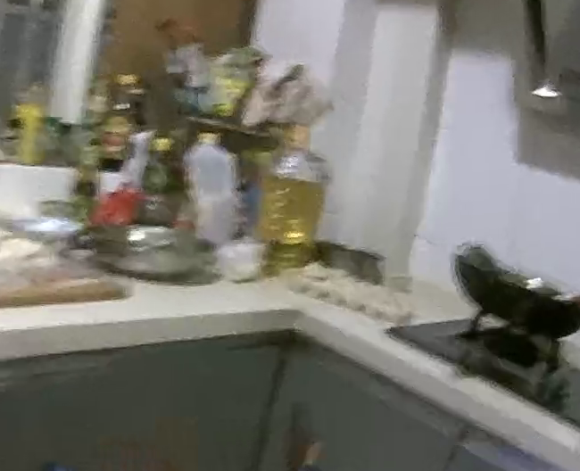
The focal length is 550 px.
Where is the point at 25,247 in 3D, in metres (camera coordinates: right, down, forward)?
(-0.386, 0.007, 0.748)

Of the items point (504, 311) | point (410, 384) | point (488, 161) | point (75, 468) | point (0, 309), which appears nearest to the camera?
point (0, 309)

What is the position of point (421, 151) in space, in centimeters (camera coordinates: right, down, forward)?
(33.9, -22.3, 137.9)

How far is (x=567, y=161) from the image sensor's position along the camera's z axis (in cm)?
119.8

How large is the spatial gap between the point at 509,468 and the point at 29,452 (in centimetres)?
70.3

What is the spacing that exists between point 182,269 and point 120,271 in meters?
0.12

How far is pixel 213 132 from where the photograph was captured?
1.25m

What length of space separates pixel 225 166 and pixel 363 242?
1.410 feet

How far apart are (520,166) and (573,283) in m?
0.30

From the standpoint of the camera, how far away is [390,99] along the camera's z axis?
1400 millimetres

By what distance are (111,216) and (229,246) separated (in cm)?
26.6

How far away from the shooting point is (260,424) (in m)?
1.03

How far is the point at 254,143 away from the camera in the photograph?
1.33m

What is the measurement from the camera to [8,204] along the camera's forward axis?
106.0 centimetres

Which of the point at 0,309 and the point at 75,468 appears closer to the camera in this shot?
the point at 0,309

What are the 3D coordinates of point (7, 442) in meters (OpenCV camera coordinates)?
(-0.371, 0.266, 0.620)

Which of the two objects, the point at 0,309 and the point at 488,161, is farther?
the point at 488,161

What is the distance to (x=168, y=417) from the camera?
839mm

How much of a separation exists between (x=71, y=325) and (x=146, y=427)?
245mm

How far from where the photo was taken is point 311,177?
1.20 metres

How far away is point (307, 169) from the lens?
1.20m

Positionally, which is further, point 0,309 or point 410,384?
point 410,384

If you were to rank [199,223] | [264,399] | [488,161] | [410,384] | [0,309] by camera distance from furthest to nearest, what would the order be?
[488,161]
[199,223]
[264,399]
[410,384]
[0,309]
